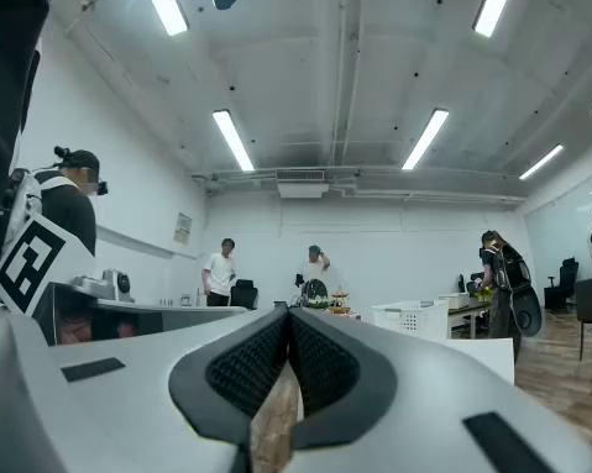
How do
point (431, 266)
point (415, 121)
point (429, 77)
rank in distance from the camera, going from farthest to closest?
point (431, 266) > point (415, 121) > point (429, 77)

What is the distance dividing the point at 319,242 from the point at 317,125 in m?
2.18

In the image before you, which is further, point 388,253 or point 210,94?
point 388,253

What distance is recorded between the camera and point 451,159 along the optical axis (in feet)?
10.85

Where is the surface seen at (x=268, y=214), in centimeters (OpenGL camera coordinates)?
(-58.2, 47.0, -391.8)

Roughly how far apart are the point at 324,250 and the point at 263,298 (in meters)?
1.50

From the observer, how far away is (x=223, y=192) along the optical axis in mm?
4118

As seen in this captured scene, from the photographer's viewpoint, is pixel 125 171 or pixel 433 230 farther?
pixel 433 230

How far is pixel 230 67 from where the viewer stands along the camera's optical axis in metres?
1.63

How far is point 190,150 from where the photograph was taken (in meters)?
2.75

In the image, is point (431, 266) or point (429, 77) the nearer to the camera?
point (429, 77)

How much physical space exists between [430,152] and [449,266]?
2.43 m

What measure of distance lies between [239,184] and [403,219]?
3742mm

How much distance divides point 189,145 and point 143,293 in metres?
2.56

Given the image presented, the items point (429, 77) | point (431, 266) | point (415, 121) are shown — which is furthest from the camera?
point (431, 266)

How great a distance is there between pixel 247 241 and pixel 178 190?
169.6cm

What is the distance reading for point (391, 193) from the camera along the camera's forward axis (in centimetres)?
322.8

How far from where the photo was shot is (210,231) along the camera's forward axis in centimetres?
391.3

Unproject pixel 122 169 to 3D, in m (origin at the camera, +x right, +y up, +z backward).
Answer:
(-2.338, 0.831, -1.833)

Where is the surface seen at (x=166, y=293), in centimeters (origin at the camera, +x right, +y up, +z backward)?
(-228.0, -106.5, -287.2)

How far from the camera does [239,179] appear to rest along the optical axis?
11.362 ft

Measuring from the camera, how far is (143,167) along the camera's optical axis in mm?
2178

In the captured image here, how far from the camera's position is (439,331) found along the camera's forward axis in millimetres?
669
